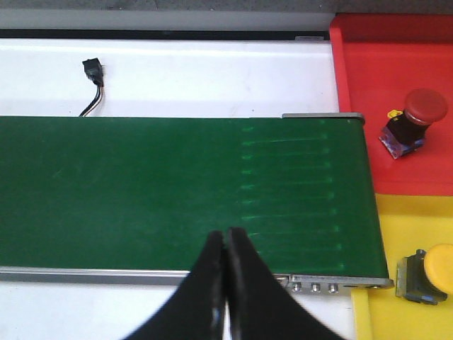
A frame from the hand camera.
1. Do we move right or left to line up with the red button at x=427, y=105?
Confirmed: right.
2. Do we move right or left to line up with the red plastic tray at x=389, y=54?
Confirmed: right.
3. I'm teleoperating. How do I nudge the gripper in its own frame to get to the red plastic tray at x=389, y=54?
The gripper should go 21.0 centimeters right, 4.0 centimeters up and 38.1 centimeters forward.
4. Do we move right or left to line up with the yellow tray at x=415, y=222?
Confirmed: right.
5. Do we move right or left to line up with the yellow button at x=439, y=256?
Confirmed: right.
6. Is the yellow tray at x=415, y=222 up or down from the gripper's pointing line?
In the tool frame, the vertical direction toward the yellow tray at x=415, y=222 is down.
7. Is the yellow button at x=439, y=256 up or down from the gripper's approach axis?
To aim directly at the yellow button at x=439, y=256, the end effector must shift, in its own frame, down.
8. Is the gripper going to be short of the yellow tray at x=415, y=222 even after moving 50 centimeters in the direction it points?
nope
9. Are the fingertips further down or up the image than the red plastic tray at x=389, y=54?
In the image, the fingertips appear further down.
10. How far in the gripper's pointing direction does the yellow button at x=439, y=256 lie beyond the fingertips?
Estimated 12.9 centimeters.
